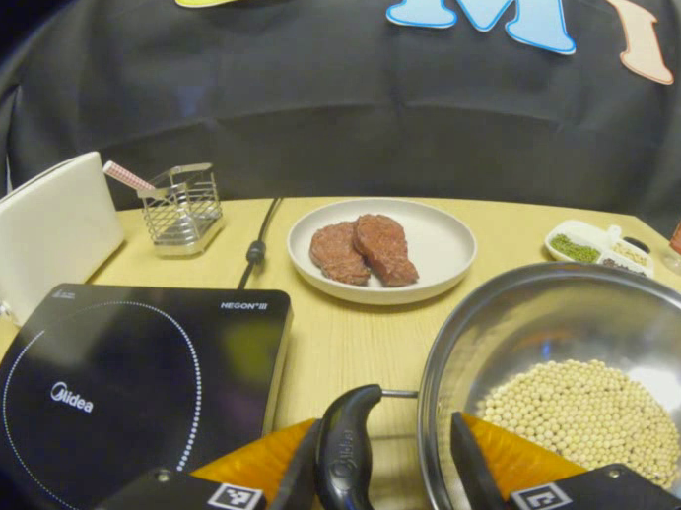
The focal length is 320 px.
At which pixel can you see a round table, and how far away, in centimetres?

I don't see the round table anywhere in the frame.

Please estimate how far the point at [547, 440] lies from the table near [352, 346].

17.4 cm

Has the point at [483, 171] got more than 90 cm of space between it and the camera? (yes/no)

no

Can the camera see the induction cooktop right now? (yes/no)

yes

Where in the image can you see the pot?

[599, 325]

Which is further into the scene, the point at [166, 294] or the point at [470, 125]?

the point at [470, 125]

Report the depth value at the soybeans.

14.8 cm

